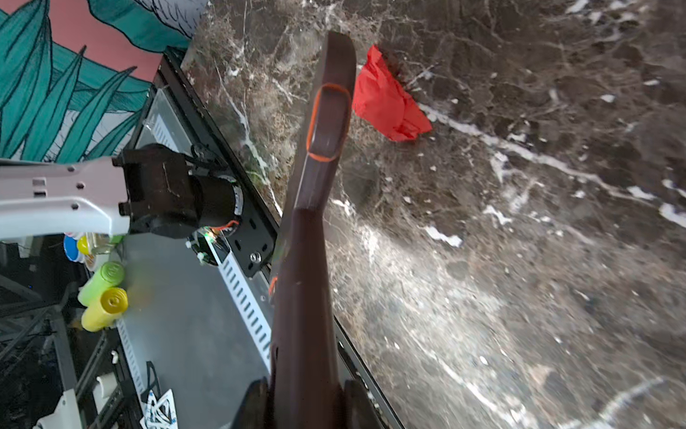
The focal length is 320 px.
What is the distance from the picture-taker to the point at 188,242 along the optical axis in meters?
0.462

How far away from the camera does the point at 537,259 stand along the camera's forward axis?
253mm

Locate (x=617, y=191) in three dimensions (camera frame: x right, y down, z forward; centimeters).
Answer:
(17.4, -1.4, 23.1)

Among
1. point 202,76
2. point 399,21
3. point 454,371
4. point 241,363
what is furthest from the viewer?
point 202,76

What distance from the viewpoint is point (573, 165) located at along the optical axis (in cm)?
24.2

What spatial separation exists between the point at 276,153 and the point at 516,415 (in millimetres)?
330

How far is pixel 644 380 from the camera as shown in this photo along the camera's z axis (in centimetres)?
22.4

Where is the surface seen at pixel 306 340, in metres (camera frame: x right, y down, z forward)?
(-0.011, 0.033, 0.089)

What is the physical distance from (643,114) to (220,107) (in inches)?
17.30

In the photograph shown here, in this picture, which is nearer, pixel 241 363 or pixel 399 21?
pixel 399 21

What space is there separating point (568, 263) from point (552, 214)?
0.032 meters

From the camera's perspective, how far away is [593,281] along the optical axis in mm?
237

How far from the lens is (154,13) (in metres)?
0.486

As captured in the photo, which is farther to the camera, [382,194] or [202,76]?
[202,76]

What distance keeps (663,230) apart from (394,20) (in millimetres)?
249

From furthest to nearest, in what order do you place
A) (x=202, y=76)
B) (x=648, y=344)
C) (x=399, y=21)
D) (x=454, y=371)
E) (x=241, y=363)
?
(x=202, y=76)
(x=241, y=363)
(x=399, y=21)
(x=454, y=371)
(x=648, y=344)

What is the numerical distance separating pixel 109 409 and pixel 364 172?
2.352 ft

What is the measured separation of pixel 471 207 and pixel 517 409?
0.146 metres

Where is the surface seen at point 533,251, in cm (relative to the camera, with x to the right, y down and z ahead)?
(13.7, 2.5, 25.4)

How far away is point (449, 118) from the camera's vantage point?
0.935 ft

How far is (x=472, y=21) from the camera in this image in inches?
10.87

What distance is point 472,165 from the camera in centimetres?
27.5

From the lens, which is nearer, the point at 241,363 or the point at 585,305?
the point at 585,305
